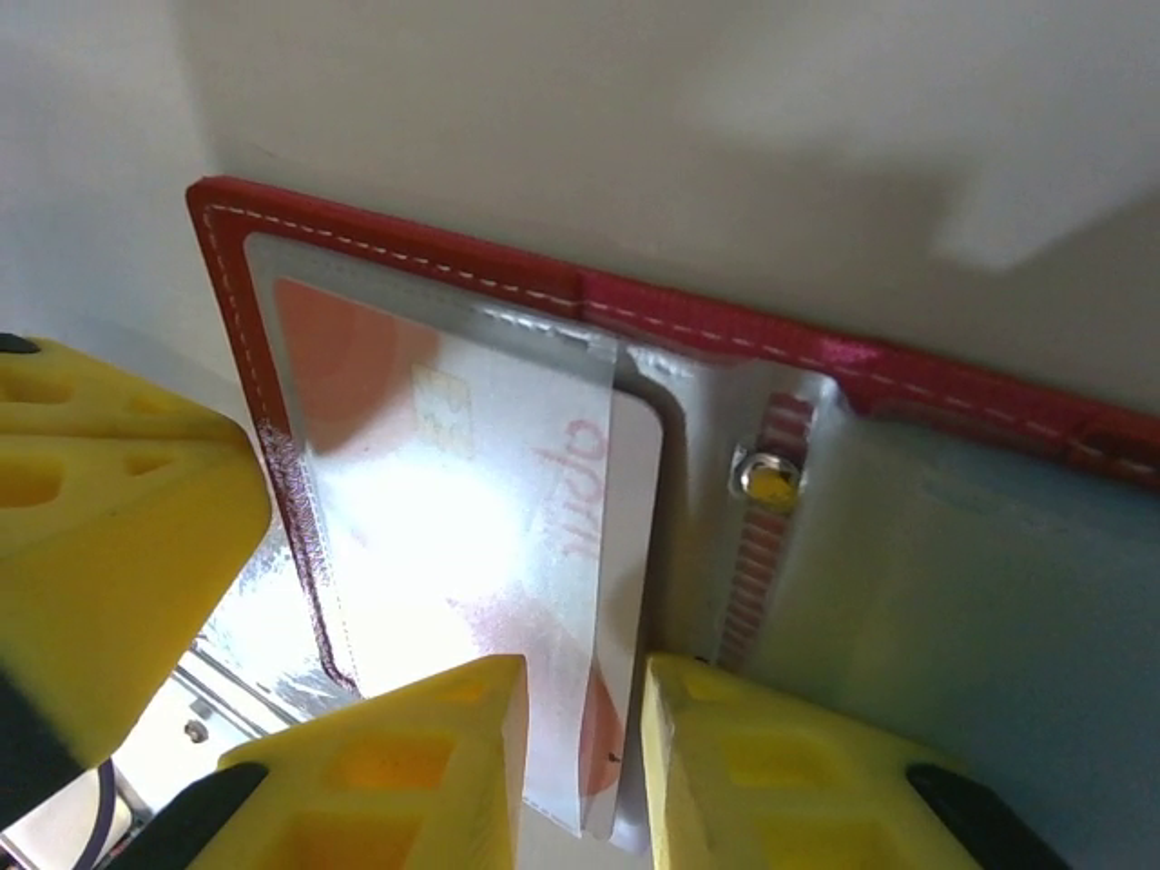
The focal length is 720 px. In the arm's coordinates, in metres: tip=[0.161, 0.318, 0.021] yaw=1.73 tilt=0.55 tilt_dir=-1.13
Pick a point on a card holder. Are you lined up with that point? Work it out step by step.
Card holder: pixel (747, 593)
Spot straight below the gripper: (594, 678)
Gap right in the picture ≈ 0.017 m
Gap up in the picture ≈ 0.025 m
Picture right, in the arm's axes = (cos(yaw), sin(yaw)) = (cos(1.73), sin(1.73)) = (-0.159, 0.987)
Picture up, in the arm's axes = (-sin(yaw), cos(yaw)) = (-0.987, -0.159)
Move = gap right × picture right + gap up × picture up = 0.017 × (-0.159, 0.987) + 0.025 × (-0.987, -0.159) = (-0.027, 0.013) m
Goal = tip + move = (0.161, 0.318) + (-0.027, 0.013) = (0.134, 0.331) m
Distance to move = √((-0.027)² + 0.013²) = 0.030 m
Lined up (within 0.02 m)? 0.030 ≥ 0.02, so no
